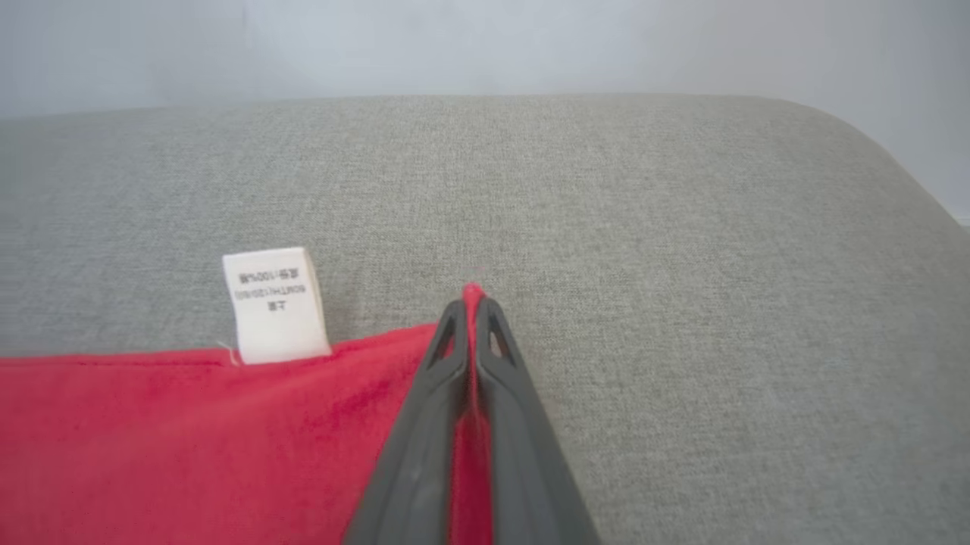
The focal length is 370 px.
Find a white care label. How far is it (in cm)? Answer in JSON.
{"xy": [270, 277], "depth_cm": 10.6}
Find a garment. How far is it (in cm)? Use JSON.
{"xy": [173, 447], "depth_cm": 10.3}
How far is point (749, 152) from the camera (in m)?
0.19
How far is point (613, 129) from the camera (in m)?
0.20
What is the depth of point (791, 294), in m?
0.14
